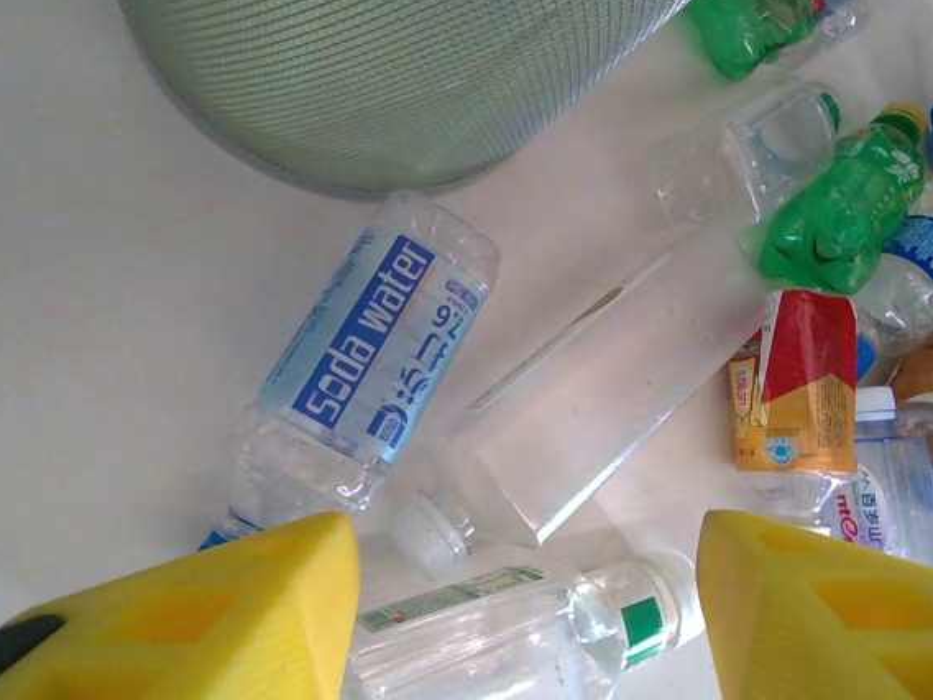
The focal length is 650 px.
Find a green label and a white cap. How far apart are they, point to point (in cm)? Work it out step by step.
Green label: pixel (390, 617), depth ≈ 23.3 cm
White cap: pixel (426, 536), depth ≈ 24.4 cm
Difference across the image ≈ 2.8 cm
Depth difference = 24.4 - 23.3 = 1.1 cm
Total distance = √(difference across the image² + depth difference²) = √(2.8² + 1.1²) = 3.0 cm
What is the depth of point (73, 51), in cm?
26.5
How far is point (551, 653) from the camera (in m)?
0.24
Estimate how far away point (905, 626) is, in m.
0.07
